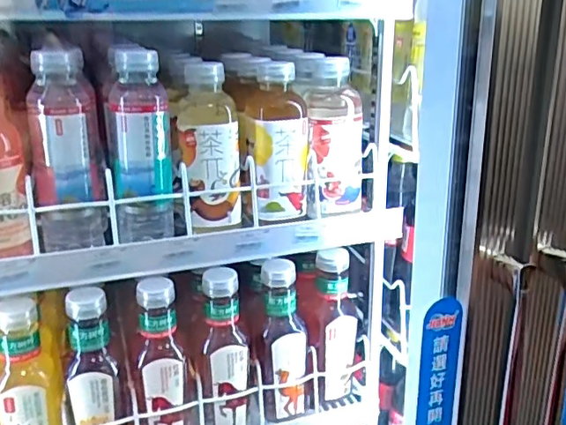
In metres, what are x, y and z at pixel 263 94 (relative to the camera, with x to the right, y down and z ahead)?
(-0.021, -0.125, 0.597)

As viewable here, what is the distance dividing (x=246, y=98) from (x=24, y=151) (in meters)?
0.238

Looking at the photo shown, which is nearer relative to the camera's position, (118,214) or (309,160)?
(118,214)

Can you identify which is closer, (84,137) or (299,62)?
(84,137)

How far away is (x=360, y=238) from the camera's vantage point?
0.639 meters

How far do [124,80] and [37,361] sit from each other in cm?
31.5

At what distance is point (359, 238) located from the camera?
0.639m

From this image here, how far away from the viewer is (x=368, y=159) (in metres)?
0.685

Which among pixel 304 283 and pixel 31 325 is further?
pixel 304 283

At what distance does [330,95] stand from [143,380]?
38.2 cm

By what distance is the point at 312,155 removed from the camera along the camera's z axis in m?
0.635

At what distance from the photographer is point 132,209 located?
0.558 m

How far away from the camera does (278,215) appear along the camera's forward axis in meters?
0.631

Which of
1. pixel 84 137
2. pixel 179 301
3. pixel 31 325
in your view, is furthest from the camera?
pixel 179 301

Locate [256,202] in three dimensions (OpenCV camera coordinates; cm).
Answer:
(-2.9, -1.1, 61.7)

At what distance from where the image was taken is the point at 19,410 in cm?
58.2

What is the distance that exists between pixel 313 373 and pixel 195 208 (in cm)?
26.7

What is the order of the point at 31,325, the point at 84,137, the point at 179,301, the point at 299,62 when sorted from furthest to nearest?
the point at 179,301
the point at 299,62
the point at 31,325
the point at 84,137

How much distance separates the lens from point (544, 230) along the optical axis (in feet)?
1.661

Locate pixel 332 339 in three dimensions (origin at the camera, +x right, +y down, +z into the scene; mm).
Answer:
(63, 161, 715)

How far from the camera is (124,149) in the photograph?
550 millimetres

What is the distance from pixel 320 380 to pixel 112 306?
0.297 metres

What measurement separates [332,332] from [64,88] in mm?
421
